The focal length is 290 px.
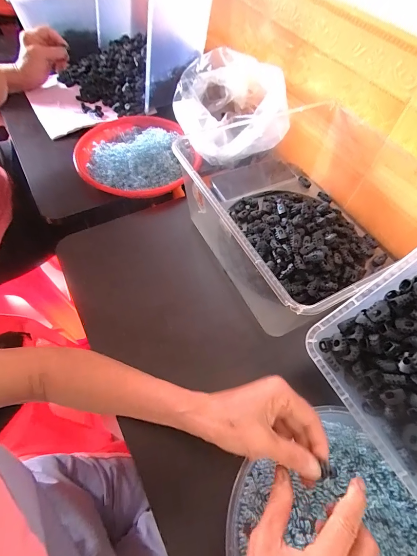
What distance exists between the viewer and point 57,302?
3.155ft

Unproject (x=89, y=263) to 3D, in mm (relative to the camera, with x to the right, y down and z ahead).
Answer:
(-181, -23, 446)

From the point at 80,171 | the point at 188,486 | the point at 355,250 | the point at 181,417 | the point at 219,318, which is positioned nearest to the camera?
the point at 181,417

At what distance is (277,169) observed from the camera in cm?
54.5

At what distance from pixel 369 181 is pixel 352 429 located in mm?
384

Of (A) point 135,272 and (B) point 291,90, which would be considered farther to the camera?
(B) point 291,90

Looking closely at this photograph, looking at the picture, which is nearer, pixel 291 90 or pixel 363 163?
pixel 363 163

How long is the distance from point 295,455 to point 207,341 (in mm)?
186

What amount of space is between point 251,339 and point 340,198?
33.4cm

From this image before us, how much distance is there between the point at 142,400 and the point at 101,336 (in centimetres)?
13.7

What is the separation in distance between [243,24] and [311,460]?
33.42 inches

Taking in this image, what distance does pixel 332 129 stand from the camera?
1.668ft

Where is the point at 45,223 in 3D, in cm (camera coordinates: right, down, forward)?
(-41.1, -13.8, 73.6)

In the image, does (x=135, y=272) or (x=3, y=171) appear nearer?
(x=135, y=272)

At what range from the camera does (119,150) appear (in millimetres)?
544

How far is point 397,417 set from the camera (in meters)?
0.288

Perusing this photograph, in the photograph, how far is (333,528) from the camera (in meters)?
0.212

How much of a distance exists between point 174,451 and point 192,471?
30mm

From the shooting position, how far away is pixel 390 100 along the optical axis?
16.51 inches

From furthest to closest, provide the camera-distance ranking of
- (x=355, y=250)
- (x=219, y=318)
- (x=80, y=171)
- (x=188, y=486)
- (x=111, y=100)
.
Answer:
(x=111, y=100) > (x=80, y=171) > (x=355, y=250) > (x=219, y=318) > (x=188, y=486)

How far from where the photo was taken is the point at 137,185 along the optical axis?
0.532m

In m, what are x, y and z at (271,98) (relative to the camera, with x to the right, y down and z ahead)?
(0.102, -0.293, 0.476)

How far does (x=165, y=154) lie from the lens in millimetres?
548
